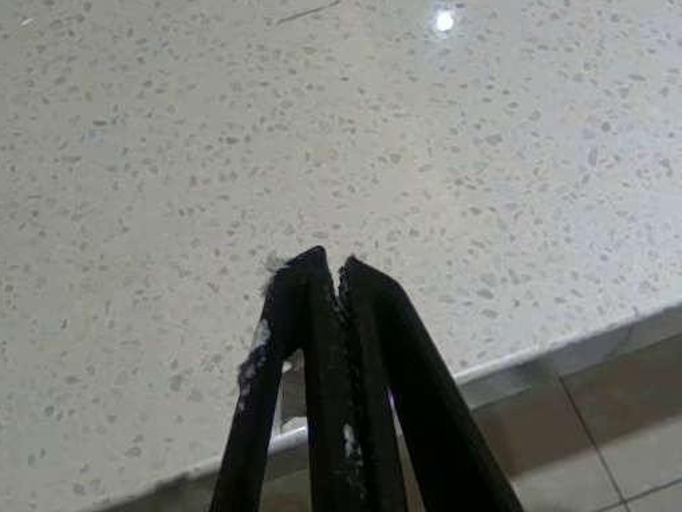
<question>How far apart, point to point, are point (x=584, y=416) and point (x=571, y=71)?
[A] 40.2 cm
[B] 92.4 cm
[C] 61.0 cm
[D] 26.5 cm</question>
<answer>[B] 92.4 cm</answer>
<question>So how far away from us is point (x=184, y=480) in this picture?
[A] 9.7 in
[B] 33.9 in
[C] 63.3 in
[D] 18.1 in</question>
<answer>[A] 9.7 in</answer>
